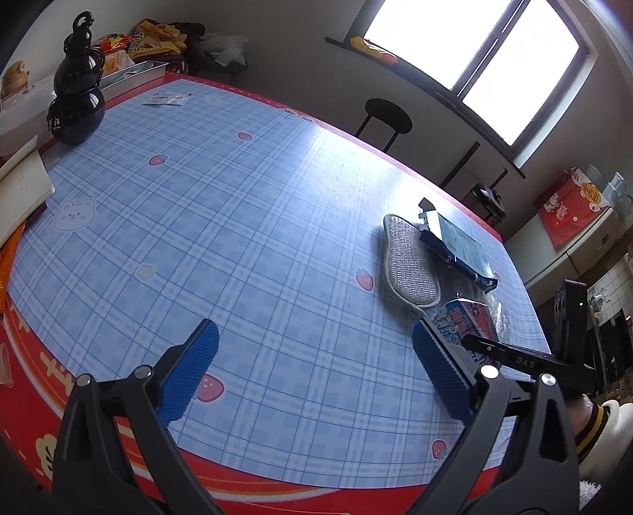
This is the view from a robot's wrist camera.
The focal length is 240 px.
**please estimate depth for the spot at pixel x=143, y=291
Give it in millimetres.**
It's about 177 millimetres away.

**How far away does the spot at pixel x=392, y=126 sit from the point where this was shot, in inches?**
The depth is 39.7 inches.

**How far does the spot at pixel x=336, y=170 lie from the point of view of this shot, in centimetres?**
Close to 41.1 centimetres.

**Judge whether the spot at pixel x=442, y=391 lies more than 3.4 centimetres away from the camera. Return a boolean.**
True

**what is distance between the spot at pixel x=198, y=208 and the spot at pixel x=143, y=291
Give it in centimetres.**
That's roughly 11.7 centimetres.

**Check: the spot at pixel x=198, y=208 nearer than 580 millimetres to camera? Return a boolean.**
True

